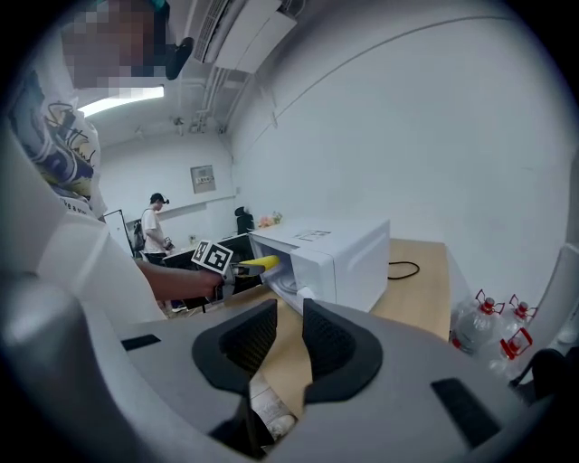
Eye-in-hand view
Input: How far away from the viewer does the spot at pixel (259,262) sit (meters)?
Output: 0.425 m
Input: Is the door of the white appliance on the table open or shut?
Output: The door of the white appliance is open.
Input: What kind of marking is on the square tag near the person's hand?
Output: The tag has a black and white blocky pattern, like a square code marker.
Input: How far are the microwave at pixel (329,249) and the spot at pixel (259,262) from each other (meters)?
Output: 0.267 m
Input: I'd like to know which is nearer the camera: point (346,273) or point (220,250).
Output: point (346,273)
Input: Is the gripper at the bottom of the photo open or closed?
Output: The gripper is open, with a gap between its two black fingers.
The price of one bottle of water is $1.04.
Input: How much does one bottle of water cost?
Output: One bottle of water costs $1.04.
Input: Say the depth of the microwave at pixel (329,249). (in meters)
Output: 0.228 m
